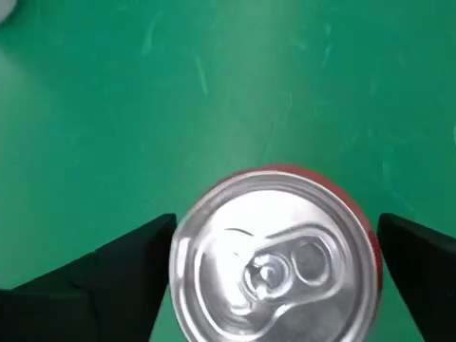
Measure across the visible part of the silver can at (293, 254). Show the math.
True span ≈ 5.9 cm
Opposite edges: (171, 254), (379, 254)
Span in the image = 379 - 171 = 208 px
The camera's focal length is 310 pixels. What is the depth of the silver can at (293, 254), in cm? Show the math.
Distance from the camera = focal length · true span / span in the image = 310 · 5.9 / 208 = 8.8 cm
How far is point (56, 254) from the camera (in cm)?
21.2
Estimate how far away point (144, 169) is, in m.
0.219
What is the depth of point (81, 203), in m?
0.218
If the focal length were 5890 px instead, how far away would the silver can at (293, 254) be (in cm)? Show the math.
Distance from the camera = focal length · true span / span in the image = 5890 · 5.9 / 208 = 167.1 cm
